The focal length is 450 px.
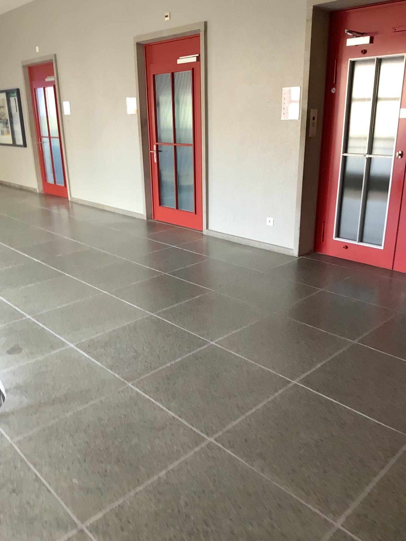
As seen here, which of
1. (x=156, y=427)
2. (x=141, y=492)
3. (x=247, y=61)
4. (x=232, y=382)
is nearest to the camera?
(x=141, y=492)

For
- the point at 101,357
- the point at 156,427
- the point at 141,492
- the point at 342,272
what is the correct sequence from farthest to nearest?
the point at 342,272 → the point at 101,357 → the point at 156,427 → the point at 141,492

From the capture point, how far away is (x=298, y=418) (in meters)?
2.31

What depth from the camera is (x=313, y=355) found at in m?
2.92

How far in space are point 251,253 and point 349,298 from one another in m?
1.40

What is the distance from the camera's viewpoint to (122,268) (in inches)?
180

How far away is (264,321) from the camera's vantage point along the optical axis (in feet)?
11.2

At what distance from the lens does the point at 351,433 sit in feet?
7.22

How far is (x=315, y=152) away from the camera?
4582 mm

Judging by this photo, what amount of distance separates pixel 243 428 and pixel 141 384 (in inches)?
26.8

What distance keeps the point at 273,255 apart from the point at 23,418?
3193 mm

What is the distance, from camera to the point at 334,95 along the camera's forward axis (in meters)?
4.39

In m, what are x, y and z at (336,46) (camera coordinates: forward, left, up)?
(4.27, -1.25, 2.10)

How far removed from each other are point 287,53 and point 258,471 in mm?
3934

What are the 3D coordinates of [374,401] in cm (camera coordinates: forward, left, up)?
(244, -92, -72)

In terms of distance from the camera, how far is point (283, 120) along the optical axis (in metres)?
4.64

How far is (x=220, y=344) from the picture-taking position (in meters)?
3.07

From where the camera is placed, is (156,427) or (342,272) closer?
(156,427)

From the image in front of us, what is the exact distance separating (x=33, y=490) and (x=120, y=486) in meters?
0.36

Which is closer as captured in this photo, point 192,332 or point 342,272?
point 192,332

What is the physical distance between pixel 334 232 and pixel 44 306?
9.86ft

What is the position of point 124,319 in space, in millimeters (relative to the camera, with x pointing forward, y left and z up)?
(3467, 607, -385)

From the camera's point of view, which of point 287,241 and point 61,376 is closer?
point 61,376
